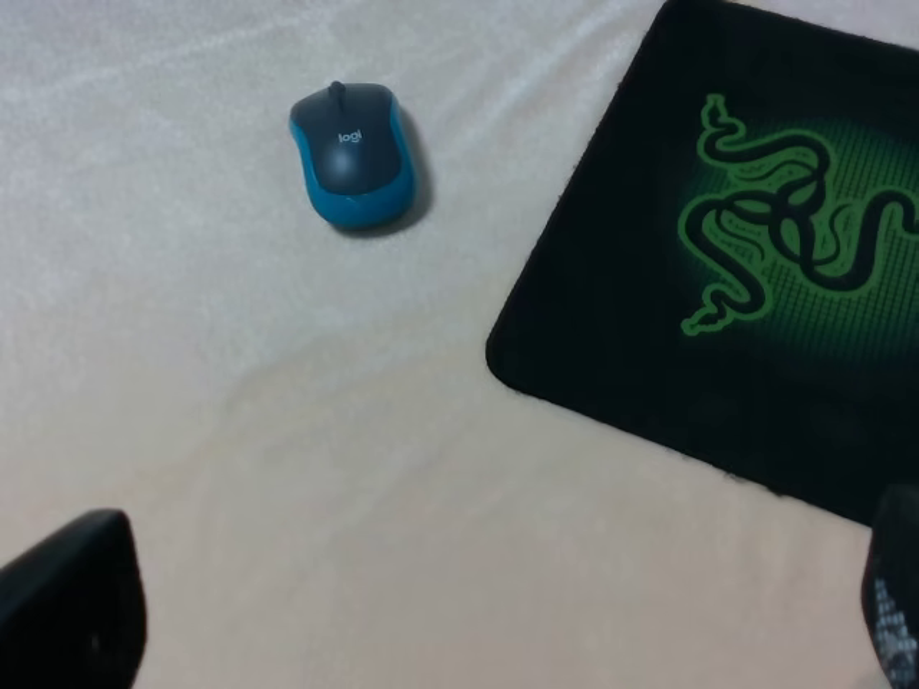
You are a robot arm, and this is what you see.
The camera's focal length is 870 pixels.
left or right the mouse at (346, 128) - Left
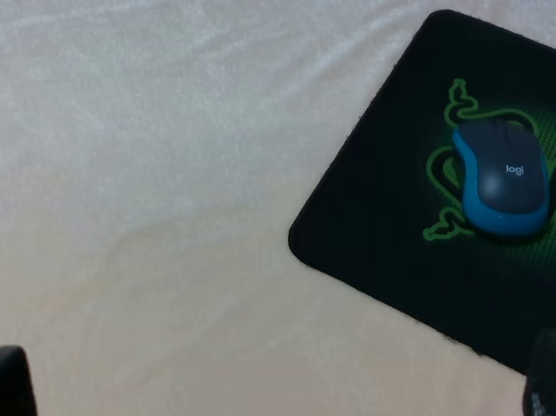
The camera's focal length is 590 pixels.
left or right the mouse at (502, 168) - Right
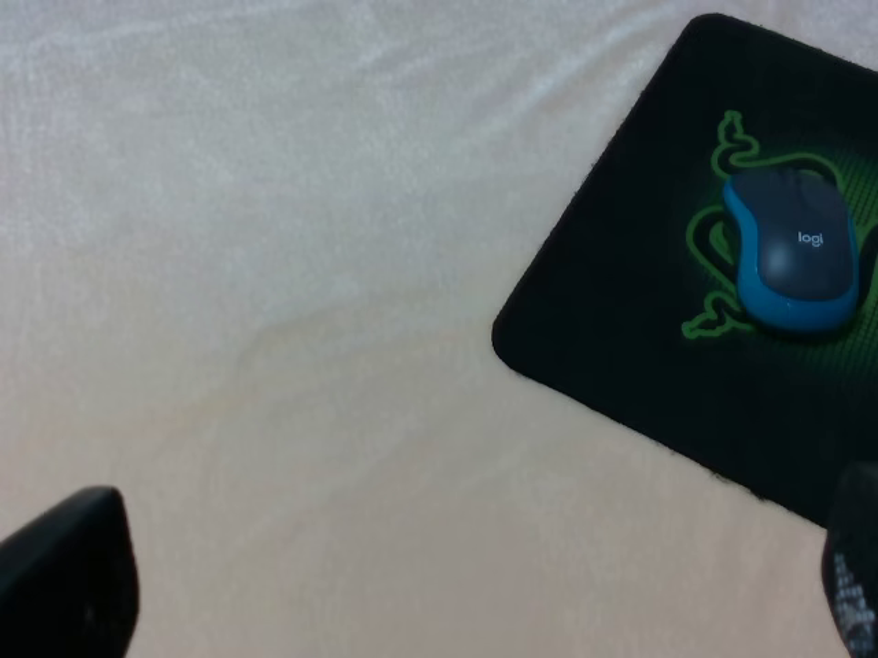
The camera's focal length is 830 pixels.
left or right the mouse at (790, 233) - Right
